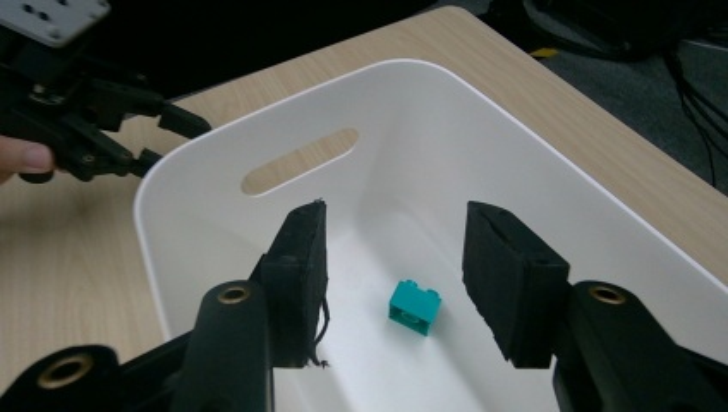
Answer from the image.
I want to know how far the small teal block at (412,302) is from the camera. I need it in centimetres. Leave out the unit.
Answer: 25.7
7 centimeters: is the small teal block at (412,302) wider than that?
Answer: No
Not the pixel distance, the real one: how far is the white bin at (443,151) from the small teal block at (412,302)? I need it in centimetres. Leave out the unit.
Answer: 10.5
